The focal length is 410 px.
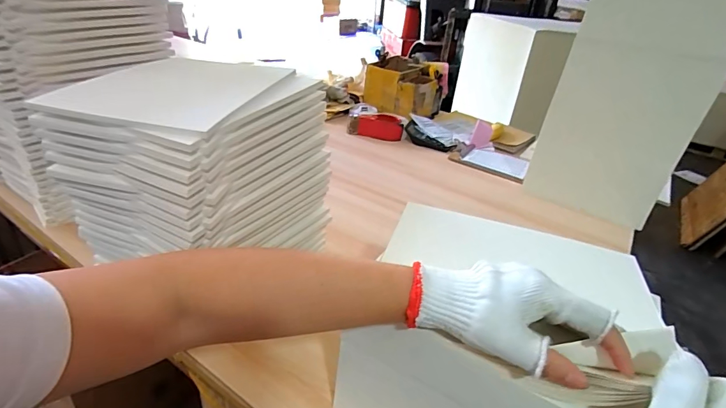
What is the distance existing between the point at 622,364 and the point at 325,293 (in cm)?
22.0

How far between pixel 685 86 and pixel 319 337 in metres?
0.784

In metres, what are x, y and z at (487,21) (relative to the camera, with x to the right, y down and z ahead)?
(0.785, -1.157, 2.572)

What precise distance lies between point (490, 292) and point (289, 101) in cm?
33.5

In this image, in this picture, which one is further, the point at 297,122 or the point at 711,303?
the point at 711,303

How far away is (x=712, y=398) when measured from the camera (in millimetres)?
250

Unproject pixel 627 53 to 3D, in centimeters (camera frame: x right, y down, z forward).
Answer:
(49.5, -28.3, 76.1)

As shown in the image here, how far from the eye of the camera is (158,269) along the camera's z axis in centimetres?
29.3

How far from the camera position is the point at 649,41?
73.4cm

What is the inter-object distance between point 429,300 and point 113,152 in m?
0.337

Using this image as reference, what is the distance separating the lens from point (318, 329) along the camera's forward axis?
0.334 metres

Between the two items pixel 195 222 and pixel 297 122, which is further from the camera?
pixel 297 122

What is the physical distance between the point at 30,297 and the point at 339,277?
7.58 inches

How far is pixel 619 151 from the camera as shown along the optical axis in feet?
2.805

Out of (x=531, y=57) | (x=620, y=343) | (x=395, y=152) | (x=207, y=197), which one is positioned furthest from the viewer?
(x=531, y=57)

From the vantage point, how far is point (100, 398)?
1.089m

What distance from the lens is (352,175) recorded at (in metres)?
0.989

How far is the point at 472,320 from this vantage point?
0.303m

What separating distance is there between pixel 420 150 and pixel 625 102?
0.499 meters

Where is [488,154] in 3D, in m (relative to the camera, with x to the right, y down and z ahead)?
(0.348, -0.137, 1.127)

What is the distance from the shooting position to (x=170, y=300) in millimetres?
293

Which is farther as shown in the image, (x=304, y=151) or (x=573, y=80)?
(x=573, y=80)

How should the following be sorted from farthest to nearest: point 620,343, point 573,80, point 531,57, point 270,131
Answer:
1. point 531,57
2. point 573,80
3. point 270,131
4. point 620,343
